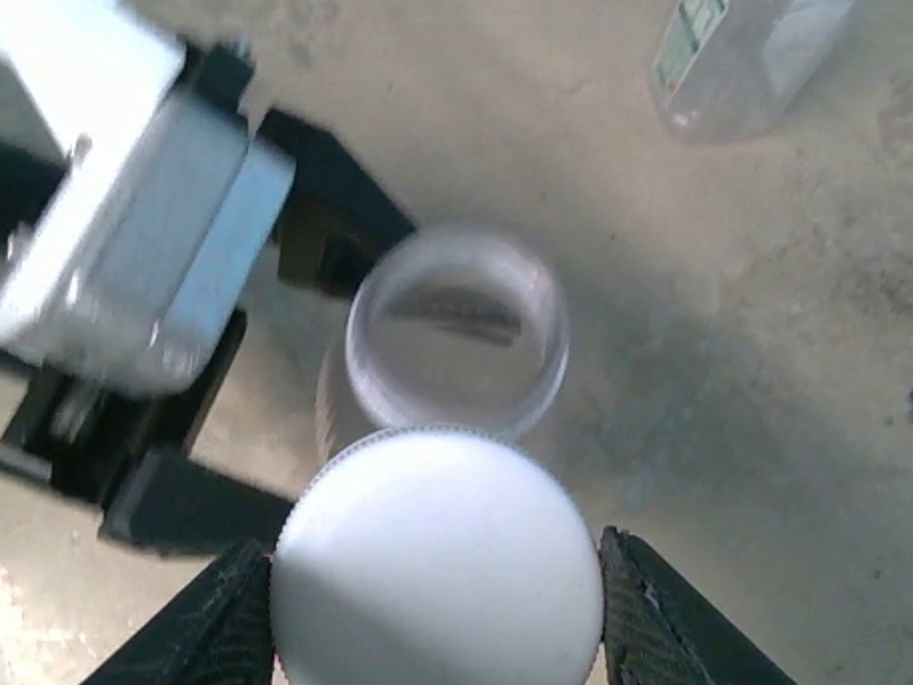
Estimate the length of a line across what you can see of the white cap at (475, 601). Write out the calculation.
True size ≈ 3.8 cm
Endpoints: (273, 601), (601, 601)
Size in pixels = 601 − 273 = 328 px
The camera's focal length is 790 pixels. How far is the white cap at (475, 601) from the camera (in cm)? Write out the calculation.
Distance = focal length × true size / size in pixels = 790 × 3.8 / 328 = 9.2 cm
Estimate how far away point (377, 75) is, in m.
0.394
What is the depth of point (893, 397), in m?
0.340
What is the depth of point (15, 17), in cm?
12.3
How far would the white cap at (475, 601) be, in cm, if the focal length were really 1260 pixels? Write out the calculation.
Distance = focal length × true size / size in pixels = 1260 × 3.8 / 328 = 14.6 cm
